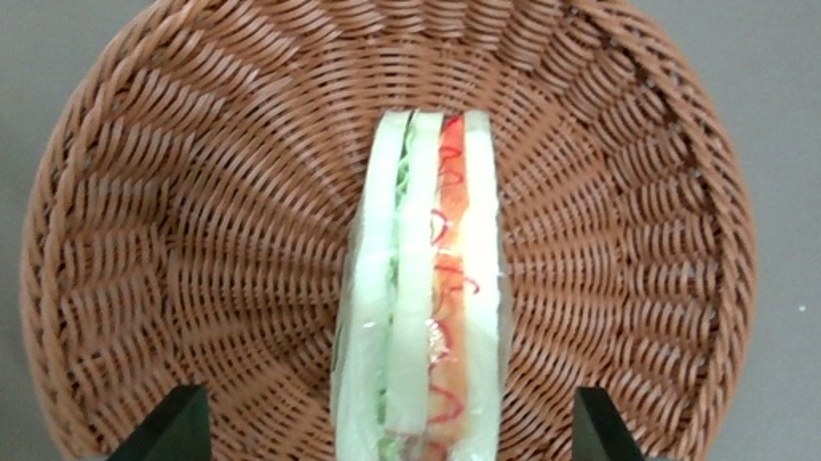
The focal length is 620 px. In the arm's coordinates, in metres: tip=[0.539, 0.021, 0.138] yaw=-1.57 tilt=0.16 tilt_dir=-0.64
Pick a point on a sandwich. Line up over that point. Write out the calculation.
Sandwich: at (417, 310)
Where the gripper would land: (394, 366)
Offset right in the picture ≈ 0.009 m
Offset up in the picture ≈ 0.014 m
Picture right, in the arm's axes = (cos(yaw), sin(yaw)) = (cos(-1.57), sin(-1.57)) = (0.001, -1.000)
Picture up, in the arm's axes = (-sin(yaw), cos(yaw)) = (1.000, 0.001)
Move = offset right · picture right + offset up · picture up = 0.009 · (0.001, -1.000) + 0.014 · (1.000, 0.001) = (0.014, -0.009) m
Goal = tip + move = (0.539, 0.021) + (0.014, -0.009) = (0.553, 0.012) m
Length of the move = √(0.014² + (-0.009)²) = 0.017 m
Lined up before moving (within 0.02 m)? 0.017 < 0.02, so yes
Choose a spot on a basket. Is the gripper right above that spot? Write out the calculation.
Basket: at (166, 192)
Where the gripper would land: (394, 366)
Offset right in the picture ≈ -0.099 m
Offset up in the picture ≈ 0.052 m
Picture right, in the arm's axes = (cos(yaw), sin(yaw)) = (cos(-1.57), sin(-1.57)) = (0.001, -1.000)
Picture up, in the arm's axes = (-sin(yaw), cos(yaw)) = (1.000, 0.001)
Move = offset right · picture right + offset up · picture up = -0.099 · (0.001, -1.000) + 0.052 · (1.000, 0.001) = (0.052, 0.099) m
Goal = tip + move = (0.539, 0.021) + (0.052, 0.099) = (0.591, 0.120) m
Length of the move = √(0.052² + 0.099²) = 0.112 m
Lined up (within 0.02 m)? 0.112 ≥ 0.02, so no
